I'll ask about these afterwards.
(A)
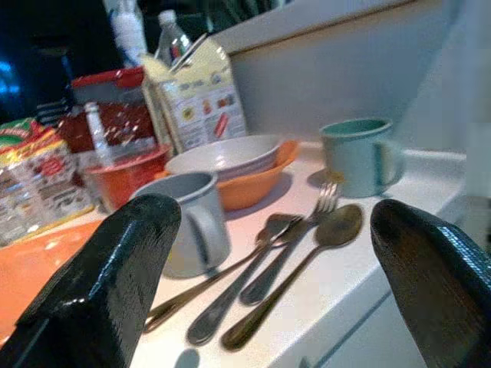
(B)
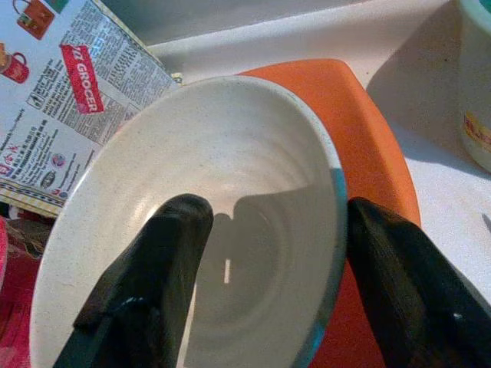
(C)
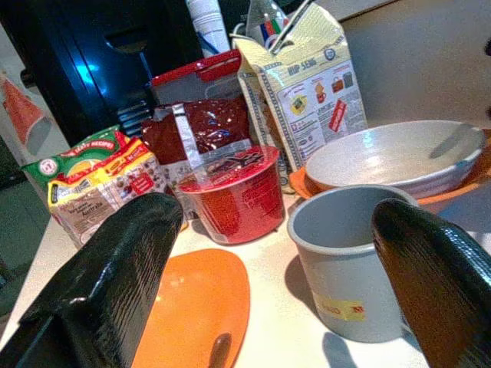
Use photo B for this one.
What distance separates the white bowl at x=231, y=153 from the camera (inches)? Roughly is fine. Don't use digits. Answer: Six inches
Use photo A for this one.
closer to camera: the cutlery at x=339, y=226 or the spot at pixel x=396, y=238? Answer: The spot at pixel x=396, y=238
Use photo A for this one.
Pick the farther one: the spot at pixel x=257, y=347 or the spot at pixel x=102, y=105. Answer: The spot at pixel x=102, y=105
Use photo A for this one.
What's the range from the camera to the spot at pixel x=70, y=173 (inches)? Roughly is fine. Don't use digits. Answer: Nineteen inches
